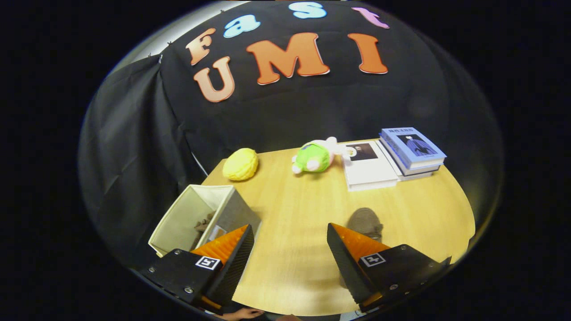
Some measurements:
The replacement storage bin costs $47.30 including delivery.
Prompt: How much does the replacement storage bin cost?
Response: $47.30

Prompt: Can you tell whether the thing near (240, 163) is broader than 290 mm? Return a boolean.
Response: false

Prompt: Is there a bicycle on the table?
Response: No, there isn't

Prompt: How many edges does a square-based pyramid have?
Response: Eight edges

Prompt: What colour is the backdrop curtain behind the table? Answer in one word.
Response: Black

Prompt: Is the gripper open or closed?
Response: It is open

